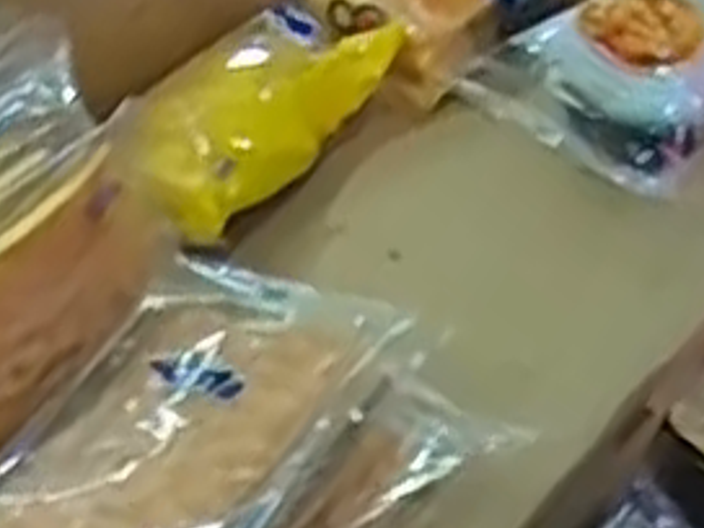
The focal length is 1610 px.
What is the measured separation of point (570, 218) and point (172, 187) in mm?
147

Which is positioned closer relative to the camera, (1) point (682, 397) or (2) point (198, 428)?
(2) point (198, 428)

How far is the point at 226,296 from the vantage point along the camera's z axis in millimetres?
542

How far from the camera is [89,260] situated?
526mm

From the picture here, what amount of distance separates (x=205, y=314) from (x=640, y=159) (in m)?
0.180

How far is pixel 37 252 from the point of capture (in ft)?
1.658

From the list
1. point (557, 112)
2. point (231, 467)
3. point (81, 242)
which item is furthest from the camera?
point (557, 112)

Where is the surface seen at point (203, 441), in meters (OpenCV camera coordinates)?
(-0.044, 0.053, 0.478)

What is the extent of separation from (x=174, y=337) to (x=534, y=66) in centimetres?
18.1

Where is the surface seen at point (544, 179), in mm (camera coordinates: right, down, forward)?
(72, -31, 602)

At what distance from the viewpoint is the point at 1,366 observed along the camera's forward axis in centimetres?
49.5

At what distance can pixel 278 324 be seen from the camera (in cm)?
51.4

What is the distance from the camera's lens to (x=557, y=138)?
60.5 centimetres

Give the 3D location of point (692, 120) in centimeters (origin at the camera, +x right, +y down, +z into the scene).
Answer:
(12.6, -5.3, 59.6)

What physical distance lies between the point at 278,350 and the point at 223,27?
0.200 m

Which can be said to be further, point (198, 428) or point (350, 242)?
point (350, 242)

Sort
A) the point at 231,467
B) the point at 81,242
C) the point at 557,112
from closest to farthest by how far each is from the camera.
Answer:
the point at 231,467 < the point at 81,242 < the point at 557,112

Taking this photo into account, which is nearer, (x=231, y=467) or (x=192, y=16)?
(x=231, y=467)

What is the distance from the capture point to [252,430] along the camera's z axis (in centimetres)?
47.7

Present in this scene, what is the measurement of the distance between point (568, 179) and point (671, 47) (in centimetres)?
6.4

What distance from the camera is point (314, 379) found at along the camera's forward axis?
48.9cm

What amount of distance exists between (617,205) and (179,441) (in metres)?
0.208

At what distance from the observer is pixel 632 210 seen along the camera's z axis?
601 millimetres
